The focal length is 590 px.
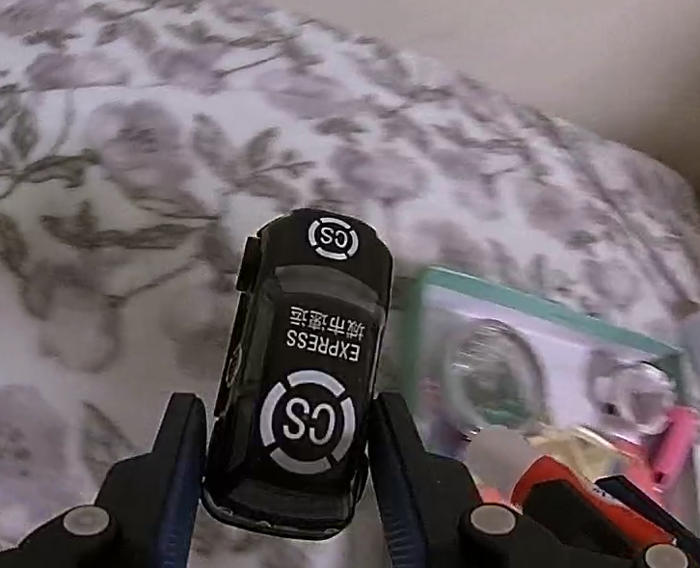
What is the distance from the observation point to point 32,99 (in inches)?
12.19

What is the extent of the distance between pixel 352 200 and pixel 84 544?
319 millimetres

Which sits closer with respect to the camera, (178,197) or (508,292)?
(178,197)

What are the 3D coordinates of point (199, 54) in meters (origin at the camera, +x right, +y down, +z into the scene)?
(-0.103, -0.161, 0.384)

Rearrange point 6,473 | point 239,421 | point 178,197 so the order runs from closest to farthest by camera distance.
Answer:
point 239,421 < point 6,473 < point 178,197

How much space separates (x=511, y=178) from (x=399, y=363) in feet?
0.666

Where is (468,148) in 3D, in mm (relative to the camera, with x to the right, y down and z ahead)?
(94, -104, 451)

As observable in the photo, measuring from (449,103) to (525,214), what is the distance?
0.370 ft

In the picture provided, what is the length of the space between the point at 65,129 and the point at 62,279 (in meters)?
0.101

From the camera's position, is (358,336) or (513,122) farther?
(513,122)

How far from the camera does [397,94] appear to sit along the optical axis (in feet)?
1.474

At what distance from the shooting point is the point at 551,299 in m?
0.408

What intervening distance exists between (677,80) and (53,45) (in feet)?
1.877

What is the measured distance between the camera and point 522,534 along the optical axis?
0.078m

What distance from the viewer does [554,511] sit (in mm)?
148

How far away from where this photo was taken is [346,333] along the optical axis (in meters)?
0.113

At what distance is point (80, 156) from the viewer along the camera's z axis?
0.309 meters

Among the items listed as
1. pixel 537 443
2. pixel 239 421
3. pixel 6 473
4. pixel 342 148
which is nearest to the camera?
pixel 239 421

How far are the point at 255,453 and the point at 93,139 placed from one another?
0.912 feet

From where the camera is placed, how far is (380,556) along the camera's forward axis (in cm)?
27.2

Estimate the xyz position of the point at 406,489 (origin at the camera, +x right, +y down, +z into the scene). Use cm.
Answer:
(1.0, 3.3, 9.1)

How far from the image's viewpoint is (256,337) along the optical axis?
111mm
